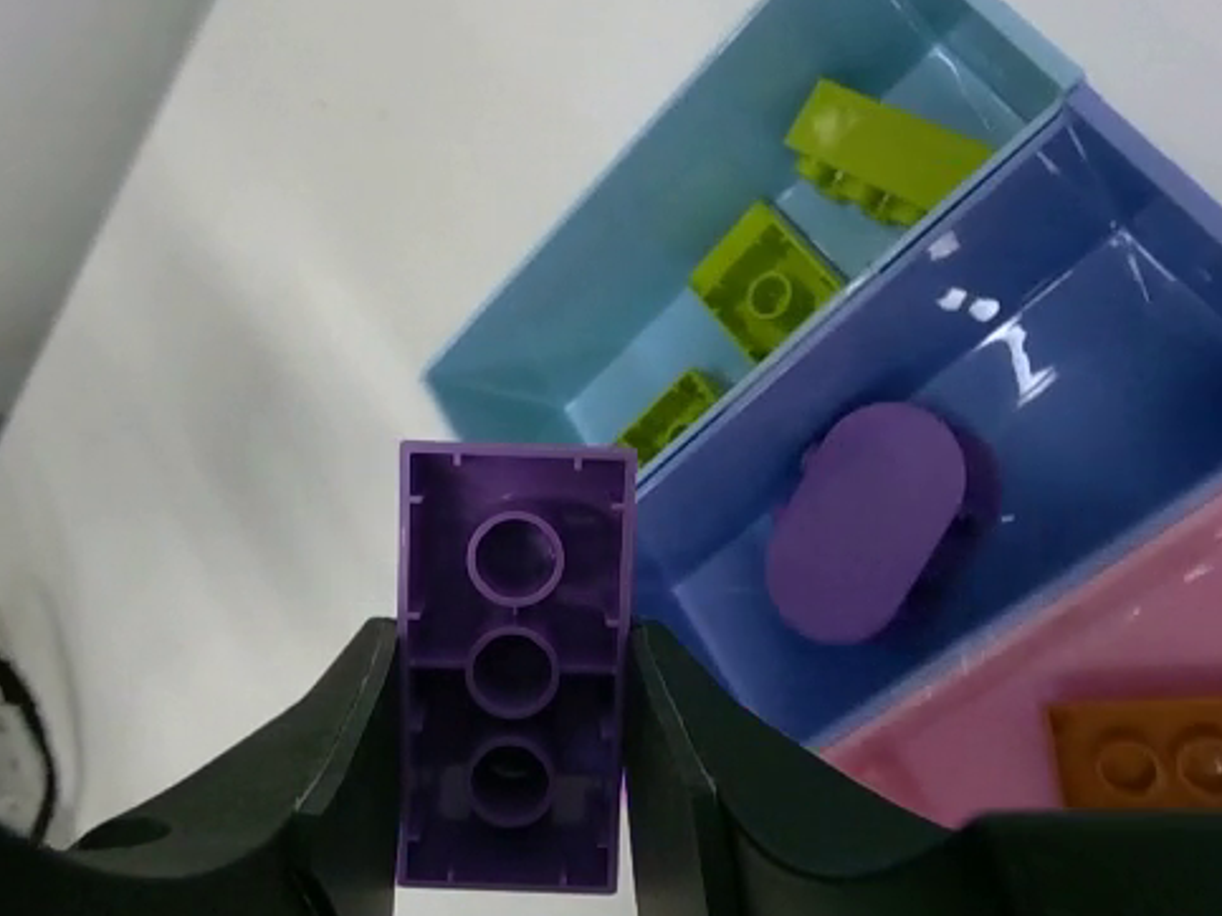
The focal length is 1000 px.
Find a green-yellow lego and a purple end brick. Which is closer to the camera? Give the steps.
Green-yellow lego: pixel (884, 160), depth ~ 25.3 cm
Purple end brick: pixel (519, 532), depth ~ 13.6 cm
Comparison: 13.6 < 25.3
Closer to the camera: purple end brick
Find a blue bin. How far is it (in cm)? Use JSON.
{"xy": [1086, 317], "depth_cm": 24.8}
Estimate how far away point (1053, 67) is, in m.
0.192
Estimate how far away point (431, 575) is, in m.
0.136
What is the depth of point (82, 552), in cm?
55.3
